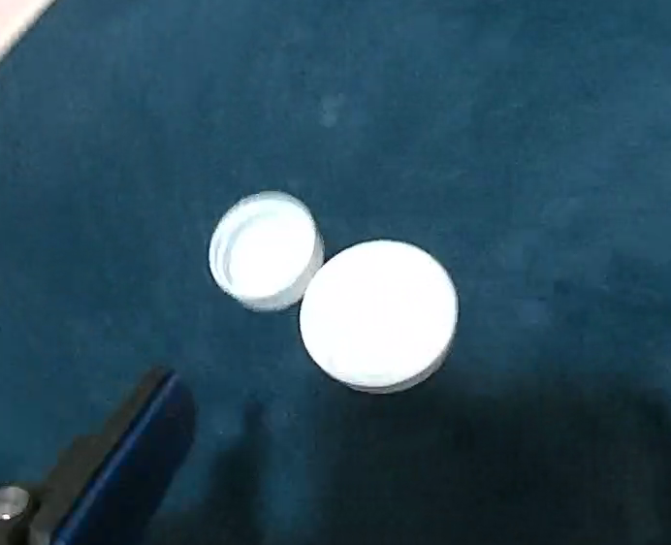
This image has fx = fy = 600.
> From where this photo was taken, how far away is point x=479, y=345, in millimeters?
154 millimeters.
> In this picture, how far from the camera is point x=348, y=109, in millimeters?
199 millimeters.
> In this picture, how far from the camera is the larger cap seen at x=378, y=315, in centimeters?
15.1 centimeters.
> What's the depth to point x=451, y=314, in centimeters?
14.9 centimeters.
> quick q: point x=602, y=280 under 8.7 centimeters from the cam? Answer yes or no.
No.
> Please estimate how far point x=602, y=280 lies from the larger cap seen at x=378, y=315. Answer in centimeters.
6.3 centimeters.
